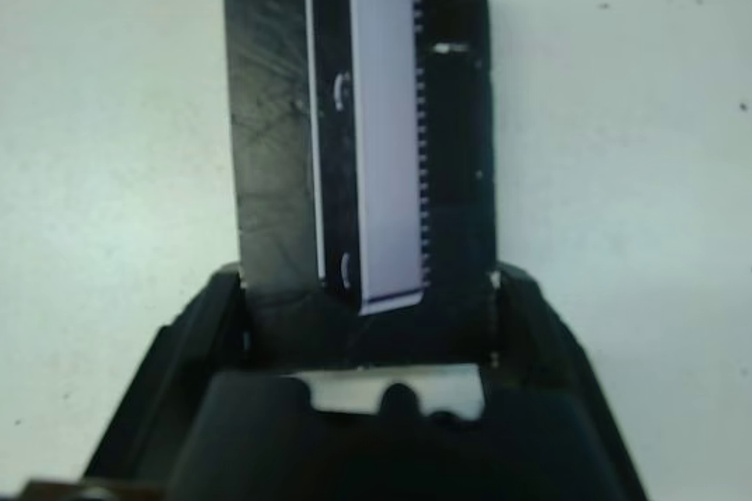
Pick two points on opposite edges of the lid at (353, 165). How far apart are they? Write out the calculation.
Actual size ≈ 6.1 cm
Opposite edges: (236, 170), (493, 160)
Size in pixels = sqrt((493 - 236)^2 + (170 - 160)^2) = 257 px
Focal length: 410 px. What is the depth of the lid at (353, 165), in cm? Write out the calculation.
Distance from the camera = focal length * actual size / size in pixels = 410 * 6.1 / 257 = 9.7 cm
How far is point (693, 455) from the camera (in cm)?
13.9
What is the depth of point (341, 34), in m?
0.095
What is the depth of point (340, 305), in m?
0.098
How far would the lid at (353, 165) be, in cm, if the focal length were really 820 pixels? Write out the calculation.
Distance from the camera = focal length * actual size / size in pixels = 820 * 6.1 / 257 = 19.5 cm
